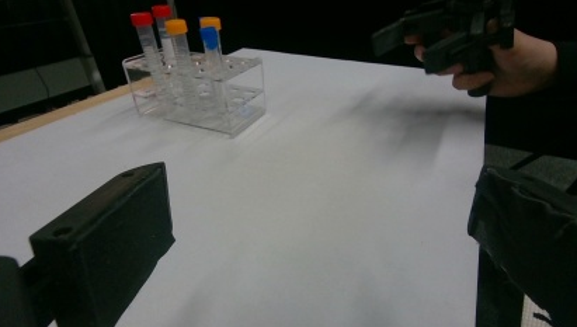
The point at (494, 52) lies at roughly 13.0 in from the camera.
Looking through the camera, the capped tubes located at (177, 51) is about 13.1 in away.
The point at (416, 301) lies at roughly 7.2 in from the camera.
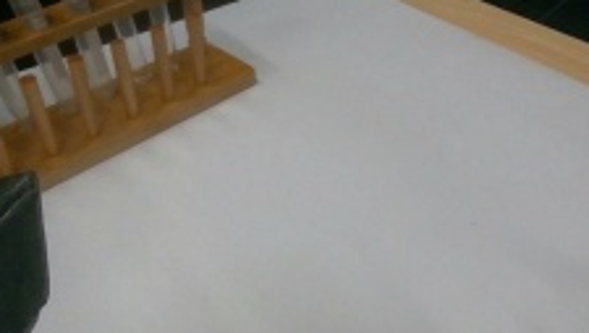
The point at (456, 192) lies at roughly 13.8 in from the camera.
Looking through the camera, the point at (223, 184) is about 14.2 in away.
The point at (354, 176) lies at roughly 14.3 in from the camera.
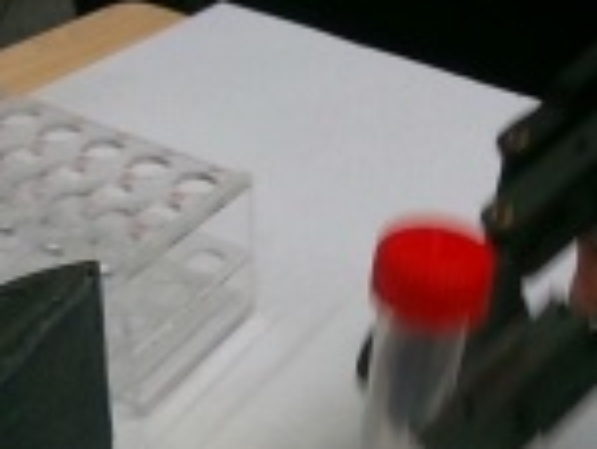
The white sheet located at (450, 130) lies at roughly 21.3 in from the camera.
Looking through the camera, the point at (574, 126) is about 8.1 in away.
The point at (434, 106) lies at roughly 22.2 in from the camera.
